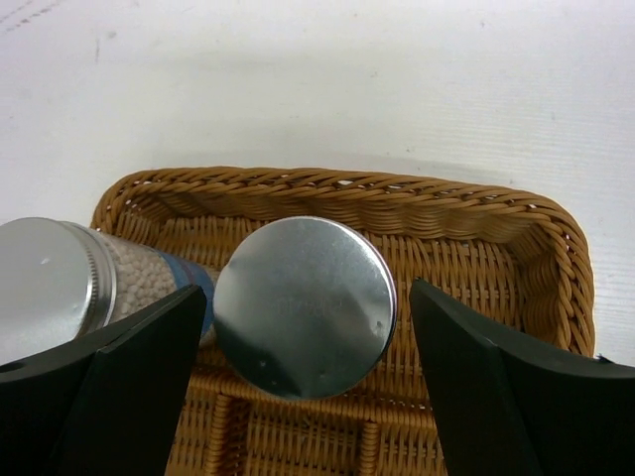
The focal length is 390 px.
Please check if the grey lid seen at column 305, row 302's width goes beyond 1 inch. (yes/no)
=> Yes.
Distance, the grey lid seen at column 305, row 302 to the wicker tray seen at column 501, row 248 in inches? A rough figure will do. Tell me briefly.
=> Somewhere around 7 inches.
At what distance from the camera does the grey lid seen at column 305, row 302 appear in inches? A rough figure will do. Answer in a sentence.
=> That's 5 inches.
